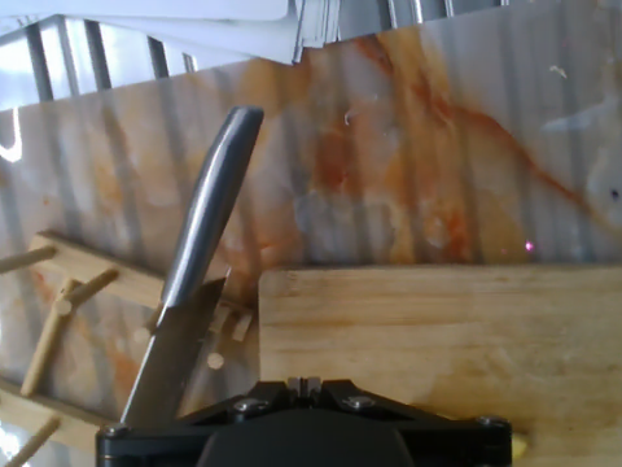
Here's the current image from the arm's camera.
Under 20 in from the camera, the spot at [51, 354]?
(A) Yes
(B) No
A
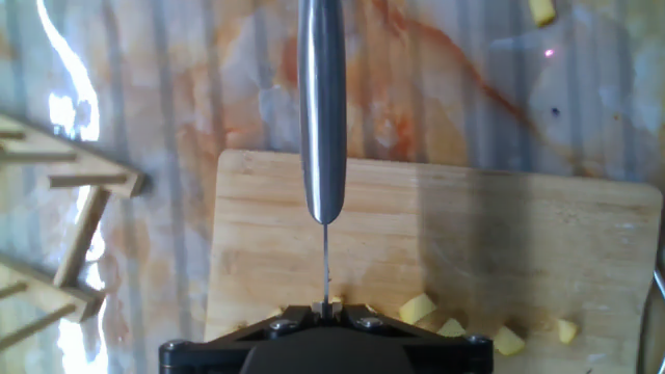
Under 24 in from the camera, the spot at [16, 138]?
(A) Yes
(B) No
A
